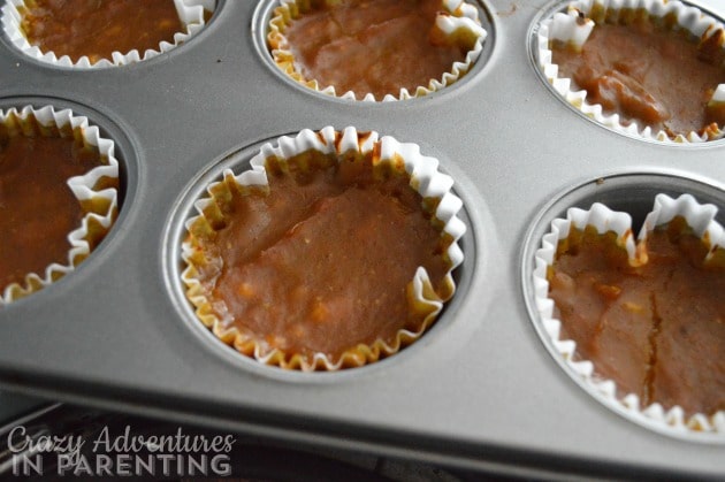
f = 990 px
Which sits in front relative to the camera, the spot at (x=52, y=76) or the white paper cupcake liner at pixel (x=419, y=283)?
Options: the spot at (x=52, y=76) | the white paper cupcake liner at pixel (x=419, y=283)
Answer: the white paper cupcake liner at pixel (x=419, y=283)
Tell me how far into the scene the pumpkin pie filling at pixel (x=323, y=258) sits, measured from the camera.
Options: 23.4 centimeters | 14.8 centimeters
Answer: 23.4 centimeters
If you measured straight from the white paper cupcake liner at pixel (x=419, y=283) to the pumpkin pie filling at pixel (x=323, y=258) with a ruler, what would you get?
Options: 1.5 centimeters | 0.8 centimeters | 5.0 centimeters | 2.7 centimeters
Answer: 2.7 centimeters
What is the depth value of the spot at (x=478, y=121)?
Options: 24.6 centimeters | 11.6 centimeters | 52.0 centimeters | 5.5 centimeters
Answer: 24.6 centimeters
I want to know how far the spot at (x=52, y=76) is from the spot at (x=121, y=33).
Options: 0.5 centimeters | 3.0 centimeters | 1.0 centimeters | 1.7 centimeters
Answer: 3.0 centimeters
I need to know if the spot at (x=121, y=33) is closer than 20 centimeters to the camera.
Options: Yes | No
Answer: No
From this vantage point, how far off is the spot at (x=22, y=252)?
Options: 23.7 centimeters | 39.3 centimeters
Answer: 23.7 centimeters
